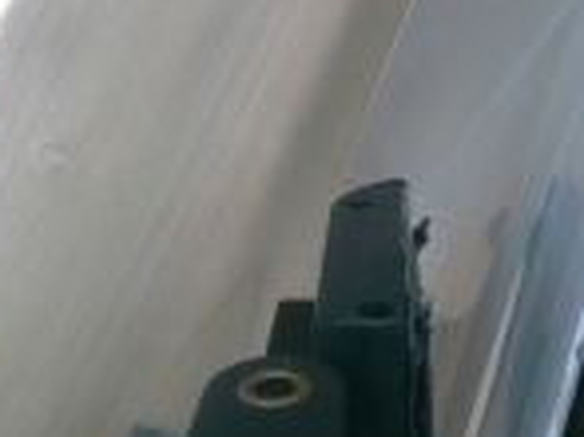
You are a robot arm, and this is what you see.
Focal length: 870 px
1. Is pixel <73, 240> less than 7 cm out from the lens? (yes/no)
no
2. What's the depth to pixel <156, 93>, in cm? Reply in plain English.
Pixel <156, 93> appears at a camera distance of 18.0 cm.
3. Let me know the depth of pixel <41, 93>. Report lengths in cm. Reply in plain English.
Pixel <41, 93> sits 17.8 cm from the camera.
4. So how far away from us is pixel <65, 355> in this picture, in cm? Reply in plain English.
Measured from the camera, pixel <65, 355> is 16.4 cm away.
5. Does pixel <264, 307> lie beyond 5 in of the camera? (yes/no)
yes
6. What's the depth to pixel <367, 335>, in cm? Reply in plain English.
In this image, the depth of pixel <367, 335> is roughly 7.6 cm.
